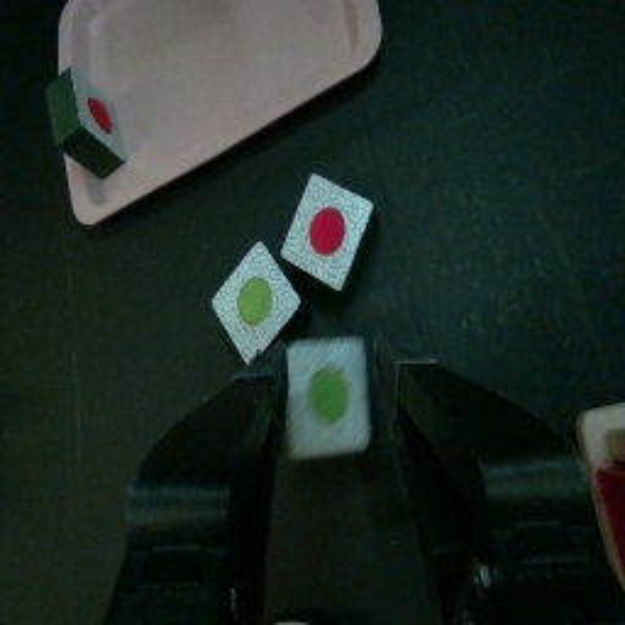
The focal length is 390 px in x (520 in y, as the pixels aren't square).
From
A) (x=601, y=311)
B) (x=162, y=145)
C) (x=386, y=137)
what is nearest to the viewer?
(x=601, y=311)

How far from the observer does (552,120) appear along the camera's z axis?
7.63 inches

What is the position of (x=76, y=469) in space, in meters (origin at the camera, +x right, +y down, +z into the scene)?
(-0.141, 0.071, 0.225)

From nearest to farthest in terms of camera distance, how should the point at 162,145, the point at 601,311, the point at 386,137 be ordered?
the point at 601,311
the point at 386,137
the point at 162,145

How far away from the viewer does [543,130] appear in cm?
19.4

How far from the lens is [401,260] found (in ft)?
0.656

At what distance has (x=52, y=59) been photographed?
0.303 m

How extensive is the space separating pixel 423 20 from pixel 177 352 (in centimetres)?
20.5

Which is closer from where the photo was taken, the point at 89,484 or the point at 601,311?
the point at 601,311

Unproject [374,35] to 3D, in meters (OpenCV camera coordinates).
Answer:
(0.034, -0.118, 0.218)

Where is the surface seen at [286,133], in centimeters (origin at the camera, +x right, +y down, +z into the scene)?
(-1.7, -8.1, 23.3)

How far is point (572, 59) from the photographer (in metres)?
0.197

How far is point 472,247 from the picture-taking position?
0.192m

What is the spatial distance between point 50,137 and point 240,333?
0.695ft

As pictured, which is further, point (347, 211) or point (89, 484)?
point (89, 484)

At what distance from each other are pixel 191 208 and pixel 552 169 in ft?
0.663

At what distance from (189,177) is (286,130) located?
67mm

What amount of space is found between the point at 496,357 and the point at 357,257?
0.074 meters

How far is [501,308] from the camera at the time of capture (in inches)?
7.20

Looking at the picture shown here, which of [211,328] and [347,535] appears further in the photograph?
[211,328]

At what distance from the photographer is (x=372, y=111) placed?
0.221m

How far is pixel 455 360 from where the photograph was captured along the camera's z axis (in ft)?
0.603

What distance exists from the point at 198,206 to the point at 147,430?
0.345 ft
